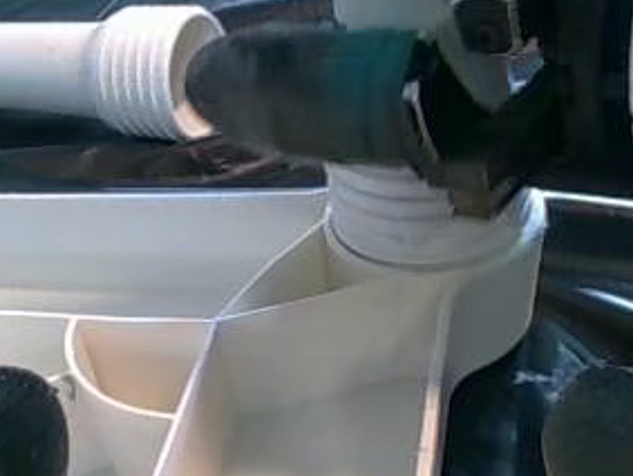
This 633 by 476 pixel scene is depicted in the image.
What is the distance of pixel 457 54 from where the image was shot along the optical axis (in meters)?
0.170

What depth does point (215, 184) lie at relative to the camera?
308 millimetres

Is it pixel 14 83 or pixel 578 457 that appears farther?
pixel 14 83

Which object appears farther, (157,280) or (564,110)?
(157,280)

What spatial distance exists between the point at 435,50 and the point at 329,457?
0.090 m

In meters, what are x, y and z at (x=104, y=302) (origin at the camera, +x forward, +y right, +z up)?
(0.259, -0.061, -0.019)

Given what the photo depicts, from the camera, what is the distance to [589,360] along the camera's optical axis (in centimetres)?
22.9

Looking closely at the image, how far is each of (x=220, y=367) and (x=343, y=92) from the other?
69 mm

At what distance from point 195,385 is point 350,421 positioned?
41mm

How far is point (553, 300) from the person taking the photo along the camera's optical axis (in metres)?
0.247

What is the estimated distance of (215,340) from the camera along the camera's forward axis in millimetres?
199

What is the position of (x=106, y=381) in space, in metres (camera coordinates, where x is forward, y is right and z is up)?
(0.206, -0.049, -0.033)

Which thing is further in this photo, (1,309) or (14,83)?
(14,83)

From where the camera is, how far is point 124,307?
0.257 metres

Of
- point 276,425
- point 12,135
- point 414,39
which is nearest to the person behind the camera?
point 414,39

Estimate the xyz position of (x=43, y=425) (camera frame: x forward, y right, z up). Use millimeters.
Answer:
(92, -28, -20)

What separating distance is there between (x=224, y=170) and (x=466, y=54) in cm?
15.6

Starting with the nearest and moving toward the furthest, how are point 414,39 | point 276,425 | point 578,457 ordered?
point 578,457 → point 414,39 → point 276,425

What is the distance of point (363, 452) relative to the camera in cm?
20.2

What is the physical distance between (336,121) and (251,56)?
0.085 ft

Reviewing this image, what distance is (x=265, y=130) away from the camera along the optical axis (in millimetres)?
190

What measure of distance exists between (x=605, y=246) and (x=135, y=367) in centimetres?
13.7

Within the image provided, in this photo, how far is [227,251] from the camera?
248 millimetres
